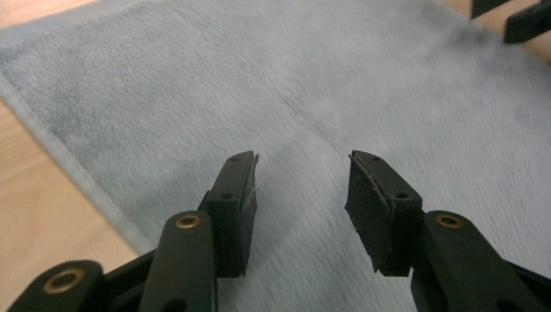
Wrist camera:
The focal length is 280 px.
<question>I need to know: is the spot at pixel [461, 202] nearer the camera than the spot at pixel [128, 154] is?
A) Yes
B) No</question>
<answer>B</answer>
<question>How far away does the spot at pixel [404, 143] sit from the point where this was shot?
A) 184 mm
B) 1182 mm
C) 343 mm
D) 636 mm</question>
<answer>A</answer>
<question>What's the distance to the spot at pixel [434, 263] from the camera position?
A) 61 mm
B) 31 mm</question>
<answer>A</answer>
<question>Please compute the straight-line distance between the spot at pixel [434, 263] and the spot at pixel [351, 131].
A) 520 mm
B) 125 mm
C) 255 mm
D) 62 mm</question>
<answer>B</answer>
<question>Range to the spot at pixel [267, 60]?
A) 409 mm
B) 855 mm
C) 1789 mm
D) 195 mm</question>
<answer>D</answer>
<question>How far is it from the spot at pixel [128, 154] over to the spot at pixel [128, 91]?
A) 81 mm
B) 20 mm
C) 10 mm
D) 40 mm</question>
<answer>D</answer>
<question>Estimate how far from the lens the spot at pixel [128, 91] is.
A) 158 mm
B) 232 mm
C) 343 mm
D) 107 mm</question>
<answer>A</answer>
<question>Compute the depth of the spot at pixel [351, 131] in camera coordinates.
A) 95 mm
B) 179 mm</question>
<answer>B</answer>
